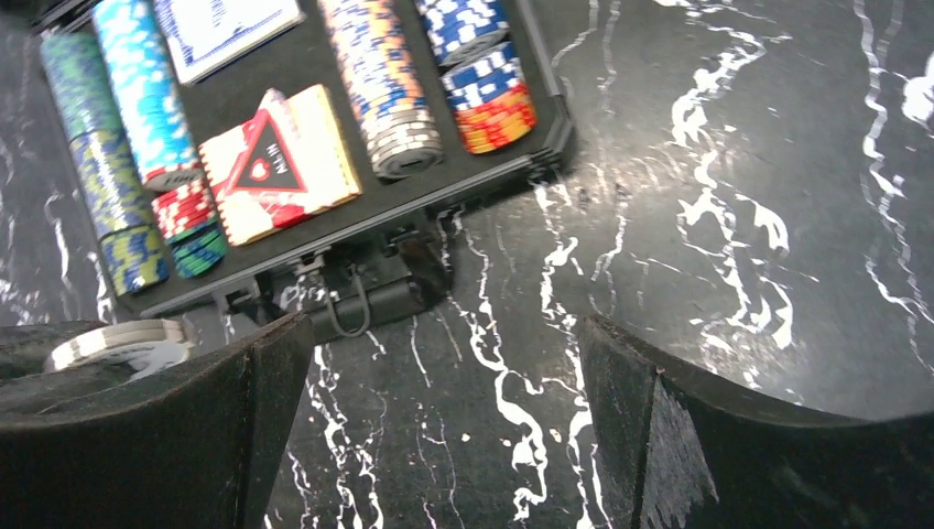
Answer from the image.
In which direction and by how much should the end effector translate sideways to align with the case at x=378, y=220? No need to be exact. Answer in a sentence.
Lining my fingers up with the case takes a sideways move of 4 cm left.

Tool tip moves 8 cm along its heading. Still short of the case afterwards?
yes

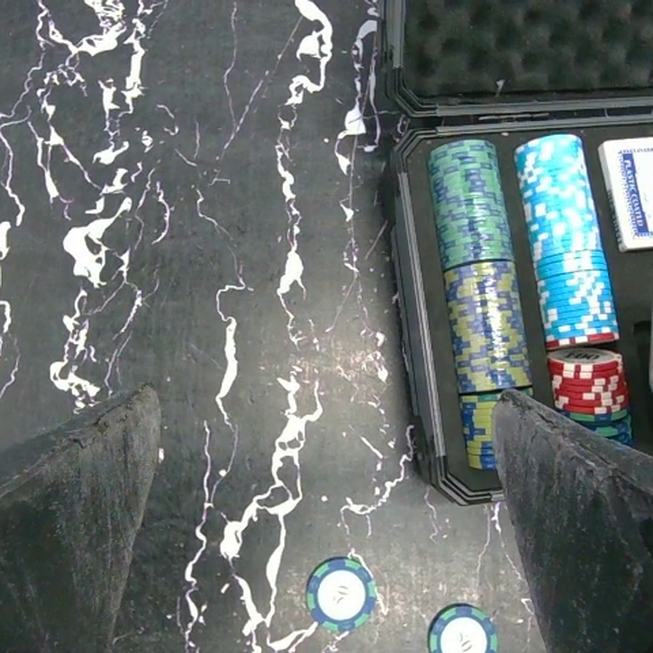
In which direction and by how much should the end effector translate sideways to align with the case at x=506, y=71? No need to be exact. Answer in a sentence.
Lining my fingers up with the case takes a sideways move of 10 cm right.

Tool tip moves 10 cm along its heading. Still short of the case afterwards?
yes

